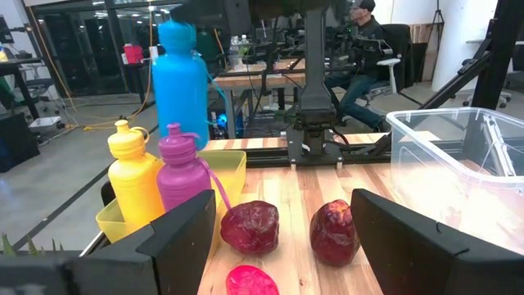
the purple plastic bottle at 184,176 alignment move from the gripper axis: 115 millimetres left, 97 millimetres down
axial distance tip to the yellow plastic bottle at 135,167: 249 millimetres
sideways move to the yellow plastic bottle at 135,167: 194 millimetres left
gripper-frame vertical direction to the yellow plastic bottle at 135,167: down
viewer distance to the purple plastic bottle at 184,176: 350 millimetres
